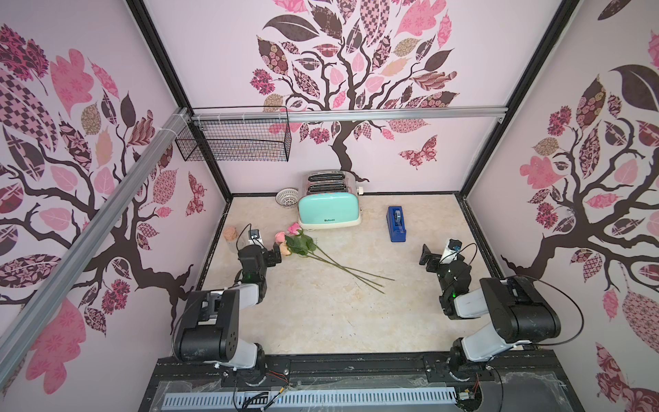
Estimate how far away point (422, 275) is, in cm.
96.7
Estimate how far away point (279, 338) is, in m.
0.82
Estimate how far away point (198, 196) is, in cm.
102.6
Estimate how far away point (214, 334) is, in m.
0.45
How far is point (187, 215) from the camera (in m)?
0.95
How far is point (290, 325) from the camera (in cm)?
84.6
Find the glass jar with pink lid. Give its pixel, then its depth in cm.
(230, 231), 95.2 cm
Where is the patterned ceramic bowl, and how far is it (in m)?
(286, 197), 1.193 m
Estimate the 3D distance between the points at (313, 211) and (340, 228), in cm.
14.4
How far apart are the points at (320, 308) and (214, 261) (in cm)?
47.1
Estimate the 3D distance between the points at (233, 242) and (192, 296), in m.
0.51
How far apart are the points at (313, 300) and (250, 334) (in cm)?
23.5
